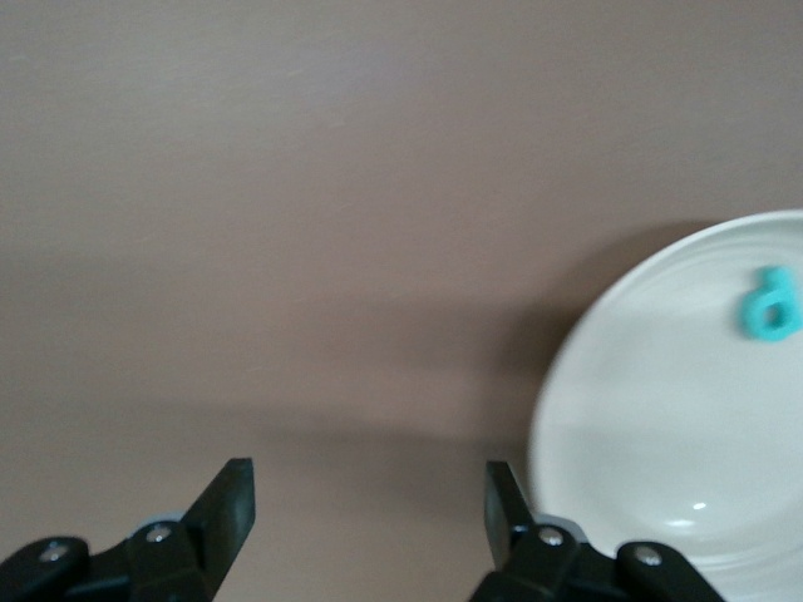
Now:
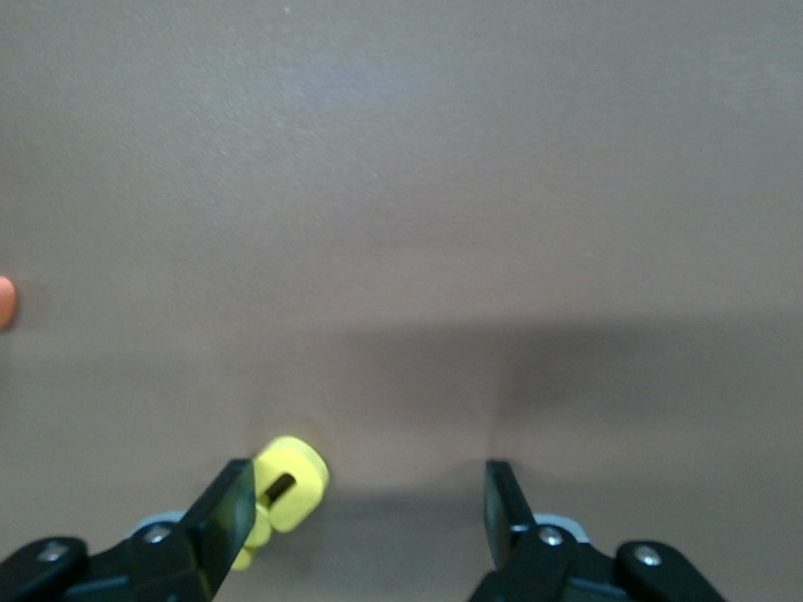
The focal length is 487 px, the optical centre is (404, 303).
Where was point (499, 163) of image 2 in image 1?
[60, 380]
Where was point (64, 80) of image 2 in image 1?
out of view
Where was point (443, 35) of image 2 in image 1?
[25, 303]
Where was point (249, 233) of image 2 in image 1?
out of view
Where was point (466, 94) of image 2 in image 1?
[39, 338]
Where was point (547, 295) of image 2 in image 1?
[88, 456]
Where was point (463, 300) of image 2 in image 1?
[37, 451]
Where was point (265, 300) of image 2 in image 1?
out of view
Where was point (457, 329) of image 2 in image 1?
[33, 466]
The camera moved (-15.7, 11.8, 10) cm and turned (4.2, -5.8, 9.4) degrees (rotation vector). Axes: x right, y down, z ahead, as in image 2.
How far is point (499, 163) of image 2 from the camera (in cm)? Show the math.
In image 1: (60, 380)
Lens distortion: small
Corrected for the turn = (60, 380) rotated by (-4.2, 5.8, -9.4) degrees = (143, 460)
Parallax in x = 143 - 499 = -356 px
Pixels from centre = 143 - 404 = -261 px
Depth = (focal length * move right - pixels from centre * move ahead) / parallax = (487 * (-15.7) - (-261) * 10) / (-356) = (-7645.9 - (-2610)) / (-356) = -5035.9 / (-356) = 14.1 cm
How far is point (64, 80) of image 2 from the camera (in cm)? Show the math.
In image 1: out of view, so can't triangulate
Depth by eye ≈ 14.2 cm
